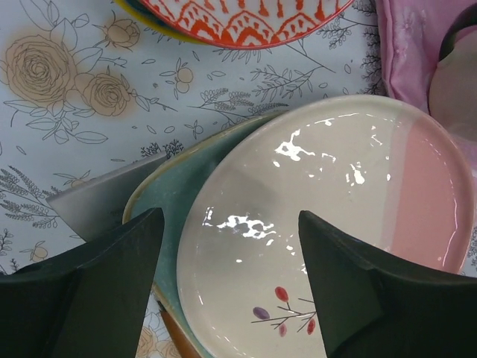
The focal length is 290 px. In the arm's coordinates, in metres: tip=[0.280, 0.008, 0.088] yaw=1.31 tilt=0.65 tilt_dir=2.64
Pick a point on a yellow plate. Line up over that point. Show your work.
Yellow plate: pixel (147, 19)
Spot straight below the gripper: (225, 206)
Gap right in the image ~ -0.034 m
Gap up in the image ~ 0.090 m
Image right, in the arm's axes = (cos(yaw), sin(yaw)) = (cos(1.31), sin(1.31)) = (0.258, 0.966)
Image up, in the arm's axes = (-sin(yaw), cos(yaw)) = (-0.966, 0.258)
Move = gap right * image right + gap up * image up = -0.034 * (0.258, 0.966) + 0.090 * (-0.966, 0.258) = (-0.096, -0.010) m
New position = tip + move = (0.280, 0.008) + (-0.096, -0.010) = (0.184, -0.002) m
Distance to move = sqrt((-0.096)**2 + (-0.010)**2) = 0.097 m
Lined up before moving (within 0.02 m)? 0.097 >= 0.02, so no
